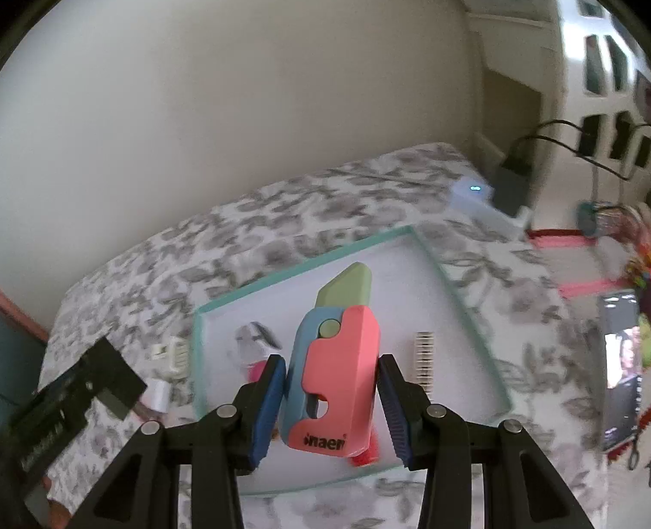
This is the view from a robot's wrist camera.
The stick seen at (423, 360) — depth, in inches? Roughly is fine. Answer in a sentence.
From the viewpoint of this photo, the stick seen at (423, 360) is 8 in away.

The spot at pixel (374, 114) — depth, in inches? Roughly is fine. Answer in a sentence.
From the viewpoint of this photo, the spot at pixel (374, 114) is 18 in away.

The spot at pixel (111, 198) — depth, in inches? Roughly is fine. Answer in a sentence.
From the viewpoint of this photo, the spot at pixel (111, 198) is 19 in away.

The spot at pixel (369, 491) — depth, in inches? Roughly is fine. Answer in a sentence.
From the viewpoint of this photo, the spot at pixel (369, 491) is 7 in away.

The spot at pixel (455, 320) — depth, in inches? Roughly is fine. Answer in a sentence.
From the viewpoint of this photo, the spot at pixel (455, 320) is 10 in away.

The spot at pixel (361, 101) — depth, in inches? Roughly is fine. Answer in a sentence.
From the viewpoint of this photo, the spot at pixel (361, 101) is 17 in away.

